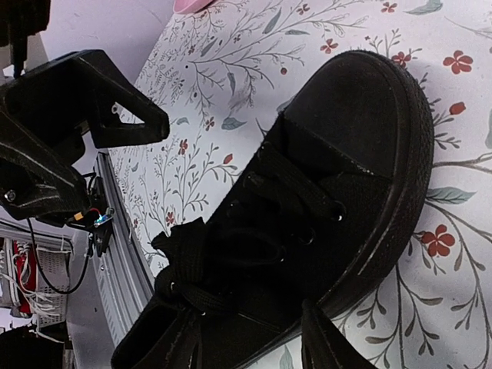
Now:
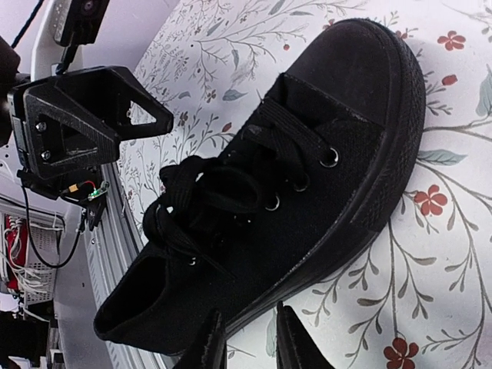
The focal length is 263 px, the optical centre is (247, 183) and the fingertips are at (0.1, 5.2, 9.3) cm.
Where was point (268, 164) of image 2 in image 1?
[272, 219]
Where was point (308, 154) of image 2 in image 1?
[313, 209]
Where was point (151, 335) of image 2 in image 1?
out of view
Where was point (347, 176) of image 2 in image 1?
[354, 231]
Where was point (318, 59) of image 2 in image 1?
[320, 102]
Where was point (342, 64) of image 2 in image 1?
[346, 109]
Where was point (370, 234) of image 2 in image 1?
[378, 280]
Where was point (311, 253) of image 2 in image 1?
[320, 302]
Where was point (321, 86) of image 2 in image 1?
[324, 135]
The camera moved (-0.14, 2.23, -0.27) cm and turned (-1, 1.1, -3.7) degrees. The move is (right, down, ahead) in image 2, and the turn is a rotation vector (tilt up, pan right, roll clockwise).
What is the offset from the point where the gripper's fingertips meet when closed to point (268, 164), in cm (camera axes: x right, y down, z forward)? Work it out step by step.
Same point in image 1: (272, 219)
Lens distortion: small
With the camera's turn undone = (272, 219) rotated by (1, -1.1, 3.7) degrees = (265, 216)
Shift in y = 216 - 164 = 52 px
Pixels from centre = 216 - 183 = 33 px
Depth = (focal length · move down - pixels from centre · move ahead) / shift = (263 · 2.23 - 33 · (-0.27)) / 52 = (586.49 - (-8.91)) / 52 = 595.4 / 52 = 11.4 cm
Right of the camera = (x - centre x) · depth / focal length = (268 - 247) · 11.4 / 263 = 0.9 cm
Down from the camera = (y - centre y) · depth / focal length = (164 - 183) · 11.4 / 263 = -0.8 cm
Offset = (right, down, depth) - fingertips = (0.9, -0.8, 11.4) - (0.1, 5.2, 9.3) = (0.8, -6.0, 2.1) cm
Between the fingers? no
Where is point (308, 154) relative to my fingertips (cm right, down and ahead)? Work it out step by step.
Same point in image 1: (313, 209)
Lens distortion: small
With the camera's turn undone = (313, 209) rotated by (1, -1.1, 3.7) degrees = (306, 208)
Shift in y = 208 - 154 = 54 px
Pixels from centre = 208 - 183 = 25 px
Depth = (focal length · move down - pixels from centre · move ahead) / shift = (263 · 2.23 - 25 · (-0.27)) / 54 = (586.49 - (-6.75)) / 54 = 593.24 / 54 = 11.0 cm
Right of the camera = (x - centre x) · depth / focal length = (308 - 247) · 11.0 / 263 = 2.6 cm
Down from the camera = (y - centre y) · depth / focal length = (154 - 183) · 11.0 / 263 = -1.2 cm
Offset = (right, down, depth) - fingertips = (2.6, -1.2, 11.0) - (0.1, 5.2, 9.3) = (2.5, -6.4, 1.7) cm
Between the fingers? no
